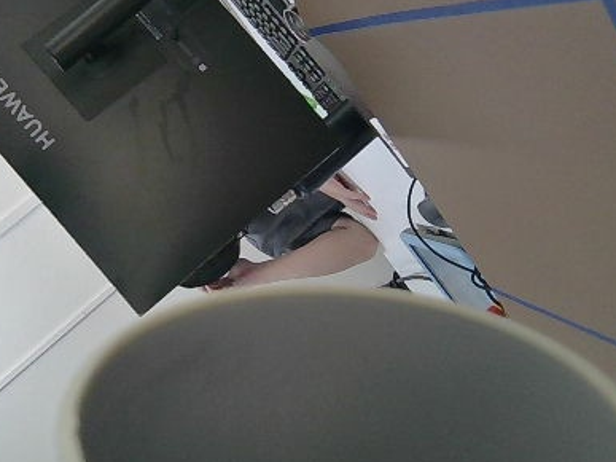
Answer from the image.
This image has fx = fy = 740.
How far back from the lens is point (522, 134)?
24 in or so.
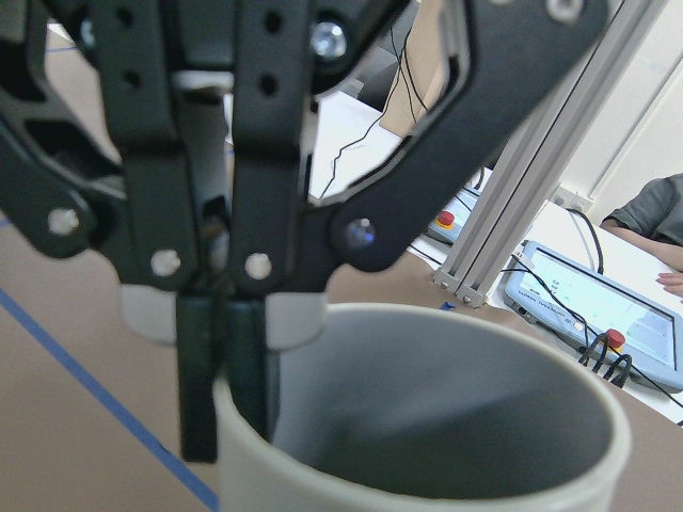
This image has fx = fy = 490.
How far back from the lens is point (380, 189)?
3 in or so.
